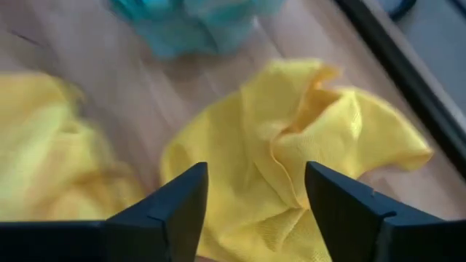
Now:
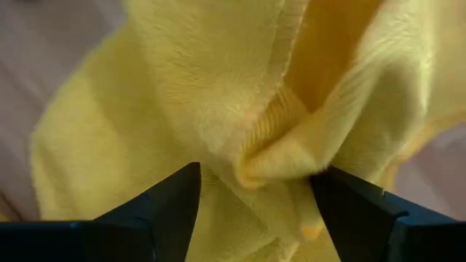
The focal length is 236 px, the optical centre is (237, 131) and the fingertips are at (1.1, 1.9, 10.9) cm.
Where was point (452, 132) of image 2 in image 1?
[378, 173]
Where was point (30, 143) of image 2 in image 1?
[162, 147]
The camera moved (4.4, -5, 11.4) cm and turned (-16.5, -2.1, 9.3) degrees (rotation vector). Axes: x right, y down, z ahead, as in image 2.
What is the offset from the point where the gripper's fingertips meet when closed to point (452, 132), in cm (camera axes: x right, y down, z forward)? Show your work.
In image 1: (378, 173)
Lens distortion: small
With the camera's turn undone = (378, 173) rotated by (16.5, 2.1, -9.3) degrees = (390, 80)
Shift in x = 390 - 452 = -62 px
Pixels from centre = 390 - 237 = 153 px
Depth = (focal length * move right - pixels from centre * move ahead) / shift = (236 * 4.4 - 153 * 11.4) / (-62) = (1038.4 - 1744.2) / (-62) = -705.8 / (-62) = 11.4 cm
Right of the camera = (x - centre x) * depth / focal length = (452 - 237) * 11.4 / 236 = 10.4 cm
Down from the camera = (y - centre y) * depth / focal length = (132 - 131) * 11.4 / 236 = 0.0 cm
From the fingertips = (right, down, depth) - fingertips = (10.4, 0.0, 11.4) - (1.1, 1.9, 10.9) = (9.3, -1.9, 0.5) cm
Between the fingers? no
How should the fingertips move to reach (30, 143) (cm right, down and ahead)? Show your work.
In image 1: (162, 147)
Lens distortion: small
With the camera's turn undone = (162, 147) rotated by (16.5, 2.1, -9.3) degrees = (168, 90)
Shift in x = 168 - 30 = 138 px
Pixels from centre = 168 - 237 = -69 px
Depth = (focal length * move right - pixels from centre * move ahead) / shift = (236 * 4.4 - (-69) * 11.4) / 138 = (1038.4 - (-786.6)) / 138 = 1825 / 138 = 13.2 cm
Right of the camera = (x - centre x) * depth / focal length = (30 - 237) * 13.2 / 236 = -11.6 cm
Down from the camera = (y - centre y) * depth / focal length = (143 - 131) * 13.2 / 236 = 0.7 cm
From the fingertips = (right, down, depth) - fingertips = (-11.6, 0.7, 13.2) - (1.1, 1.9, 10.9) = (-12.7, -1.2, 2.3) cm
Between the fingers? no
